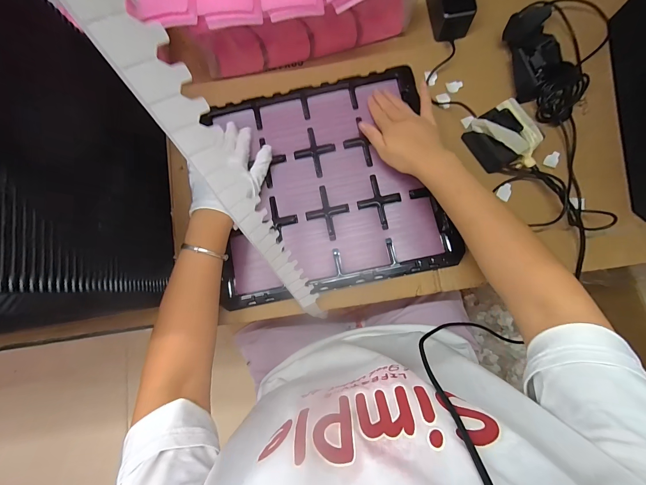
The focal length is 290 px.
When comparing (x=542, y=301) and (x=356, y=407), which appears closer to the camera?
(x=356, y=407)

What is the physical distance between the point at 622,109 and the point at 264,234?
0.573 meters

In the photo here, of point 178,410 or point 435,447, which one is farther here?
point 178,410

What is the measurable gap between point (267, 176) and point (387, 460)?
1.284 ft

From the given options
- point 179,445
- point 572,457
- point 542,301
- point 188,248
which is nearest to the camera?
point 572,457

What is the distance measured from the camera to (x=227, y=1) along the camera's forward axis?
37.2cm

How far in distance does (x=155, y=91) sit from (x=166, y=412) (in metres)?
0.288

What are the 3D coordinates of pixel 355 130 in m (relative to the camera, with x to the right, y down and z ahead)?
(0.052, -0.181, 0.473)

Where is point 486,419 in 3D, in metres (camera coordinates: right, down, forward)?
(0.138, 0.150, 0.247)

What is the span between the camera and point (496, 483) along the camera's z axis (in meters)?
0.194

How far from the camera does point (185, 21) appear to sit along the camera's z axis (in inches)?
14.35

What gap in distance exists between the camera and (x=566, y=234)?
0.425m

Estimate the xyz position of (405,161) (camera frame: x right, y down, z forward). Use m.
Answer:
(0.116, -0.115, 0.413)

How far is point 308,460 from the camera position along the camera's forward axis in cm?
23.5

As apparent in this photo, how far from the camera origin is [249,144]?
1.552ft

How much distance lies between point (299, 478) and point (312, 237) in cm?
29.7

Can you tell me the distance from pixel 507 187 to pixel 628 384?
297 millimetres

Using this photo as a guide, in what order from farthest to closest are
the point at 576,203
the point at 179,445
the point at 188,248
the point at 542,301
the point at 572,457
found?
the point at 576,203
the point at 188,248
the point at 542,301
the point at 179,445
the point at 572,457

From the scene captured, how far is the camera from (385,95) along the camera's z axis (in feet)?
1.554

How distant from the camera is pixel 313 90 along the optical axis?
19.13 inches

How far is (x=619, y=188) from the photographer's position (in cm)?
43.2

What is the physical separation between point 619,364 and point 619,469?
0.286ft

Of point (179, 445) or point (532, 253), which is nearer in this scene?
point (179, 445)
